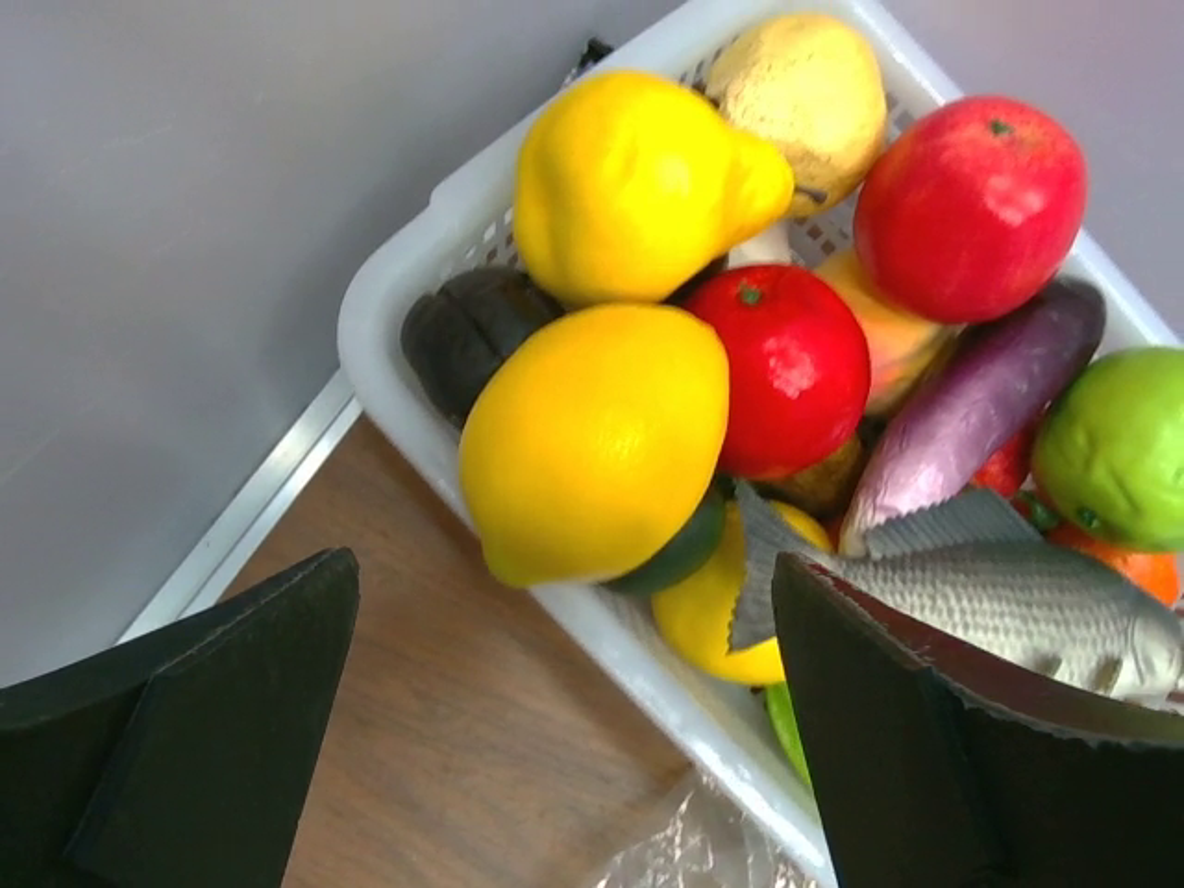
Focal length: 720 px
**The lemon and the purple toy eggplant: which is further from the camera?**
The purple toy eggplant.

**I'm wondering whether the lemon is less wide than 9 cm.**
Yes.

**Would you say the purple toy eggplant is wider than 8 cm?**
No.

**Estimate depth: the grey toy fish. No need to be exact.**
Approx. 25 cm.

